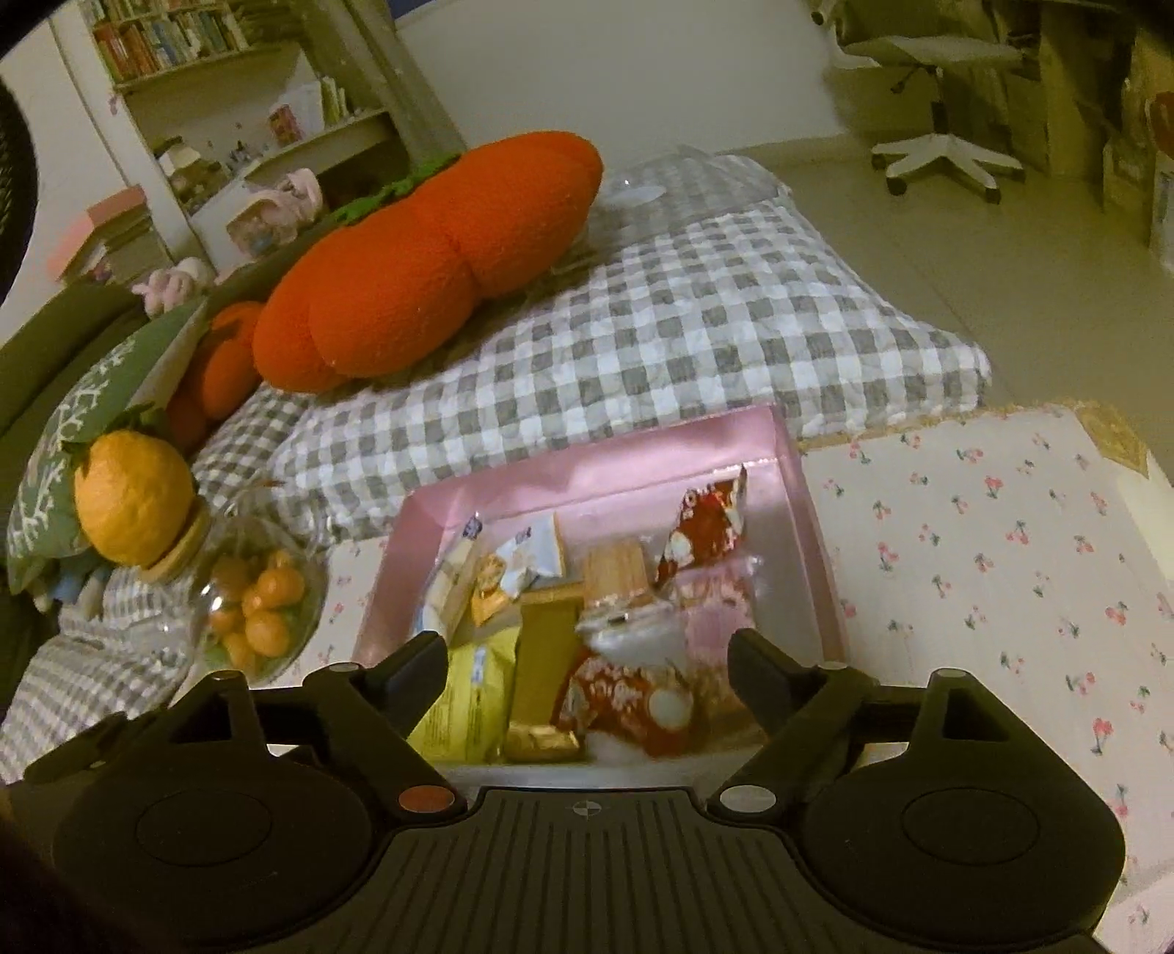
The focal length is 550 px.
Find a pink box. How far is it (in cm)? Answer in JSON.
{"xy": [613, 488], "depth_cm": 35.8}
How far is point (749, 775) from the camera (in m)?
0.06
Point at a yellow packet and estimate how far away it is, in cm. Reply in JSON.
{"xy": [462, 726], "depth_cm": 25.6}
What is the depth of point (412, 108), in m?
1.48
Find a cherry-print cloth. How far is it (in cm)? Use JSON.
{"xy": [984, 544], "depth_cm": 23.8}
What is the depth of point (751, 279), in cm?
35.4
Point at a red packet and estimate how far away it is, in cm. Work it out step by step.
Location: (711, 521)
Endpoints: (686, 493), (716, 560)
Span in pixels = √((716 - 686)² + (560 - 493)²) = 73 px
Actual span ≈ 3.9 cm
Distance = focal length · actual span / span in pixels = 550 · 3.9 / 73 = 29.4 cm
